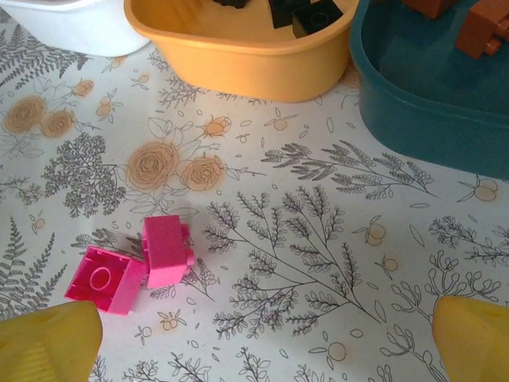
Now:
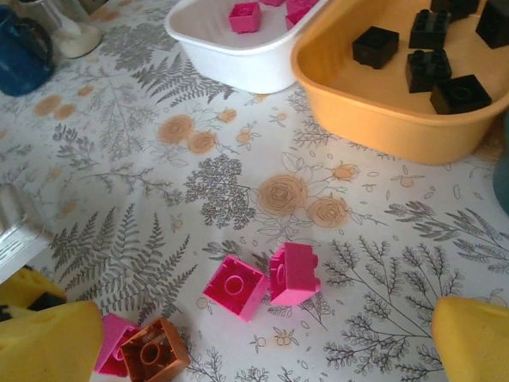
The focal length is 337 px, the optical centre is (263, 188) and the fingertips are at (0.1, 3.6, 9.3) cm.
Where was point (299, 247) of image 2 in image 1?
[163, 220]
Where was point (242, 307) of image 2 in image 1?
[110, 301]
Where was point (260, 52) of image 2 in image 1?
[91, 4]
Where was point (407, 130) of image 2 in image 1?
[265, 66]
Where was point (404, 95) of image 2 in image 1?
[267, 32]
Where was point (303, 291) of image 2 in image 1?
[172, 267]
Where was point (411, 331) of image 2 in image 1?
[298, 280]
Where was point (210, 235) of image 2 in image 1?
[77, 227]
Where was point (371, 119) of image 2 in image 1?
[225, 60]
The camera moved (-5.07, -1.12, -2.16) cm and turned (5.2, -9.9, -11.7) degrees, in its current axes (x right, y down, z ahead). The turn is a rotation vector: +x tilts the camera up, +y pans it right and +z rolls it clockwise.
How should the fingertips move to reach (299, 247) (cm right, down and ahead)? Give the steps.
In image 1: (163, 220)
Lens distortion: small
Without the rotation = (163, 220) rotated by (-5.2, 9.9, 11.7) degrees = (216, 235)
Parallax in x = 216 − 299 = -83 px
Pixels from centre = 216 − 263 = -47 px
Depth = (focal length × move right − pixels from centre × move ahead) ÷ parallax = (337 × (-5.07) − (-47) × (-2.16)) ÷ (-83) = (-1708.59 − 101.52) ÷ (-83) = -1810.11 ÷ (-83) = 21.8 cm
Right of the camera = (x − centre x) × depth ÷ focal length = (299 − 263) × 21.8 ÷ 337 = 2.3 cm
Down from the camera = (y − centre y) × depth ÷ focal length = (247 − 188) × 21.8 ÷ 337 = 3.8 cm
From the fingertips = (right, down, depth) − fingertips = (2.3, 3.8, 21.8) − (0.1, 3.6, 9.3) = (2.2, 0.2, 12.5) cm
Between the fingers? no
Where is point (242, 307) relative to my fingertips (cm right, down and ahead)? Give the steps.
In image 1: (110, 301)
Lens distortion: small
Without the rotation = (110, 301) rotated by (-5.2, 9.9, 11.7) degrees = (150, 300)
Parallax in x = 150 − 242 = -92 px
Pixels from centre = 150 − 263 = -113 px
Depth = (focal length × move right − pixels from centre × move ahead) ÷ parallax = (337 × (-5.07) − (-113) × (-2.16)) ÷ (-92) = (-1708.59 − 244.08) ÷ (-92) = -1952.67 ÷ (-92) = 21.2 cm
Right of the camera = (x − centre x) × depth ÷ focal length = (242 − 263) × 21.2 ÷ 337 = -1.3 cm
Down from the camera = (y − centre y) × depth ÷ focal length = (307 − 188) × 21.2 ÷ 337 = 7.5 cm
From the fingertips = (right, down, depth) − fingertips = (-1.3, 7.5, 21.2) − (0.1, 3.6, 9.3) = (-1.4, 3.9, 11.9) cm
Between the fingers? no
